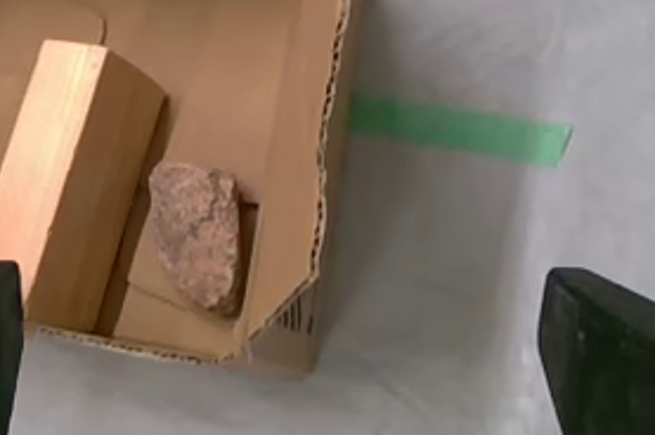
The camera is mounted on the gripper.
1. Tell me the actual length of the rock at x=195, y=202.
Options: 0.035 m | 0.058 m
0.058 m
